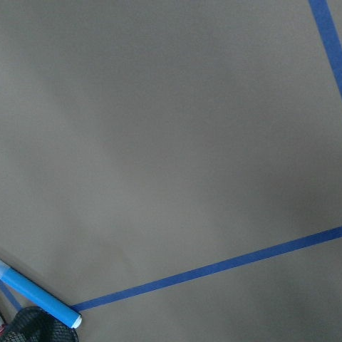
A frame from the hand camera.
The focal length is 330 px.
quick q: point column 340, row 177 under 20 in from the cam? Yes.
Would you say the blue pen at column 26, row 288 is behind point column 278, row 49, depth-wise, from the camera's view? Yes.
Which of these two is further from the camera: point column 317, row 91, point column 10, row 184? point column 10, row 184
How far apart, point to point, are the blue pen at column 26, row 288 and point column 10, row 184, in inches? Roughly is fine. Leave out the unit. 5
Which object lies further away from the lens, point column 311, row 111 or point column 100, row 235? point column 100, row 235
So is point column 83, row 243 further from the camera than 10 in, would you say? Yes.
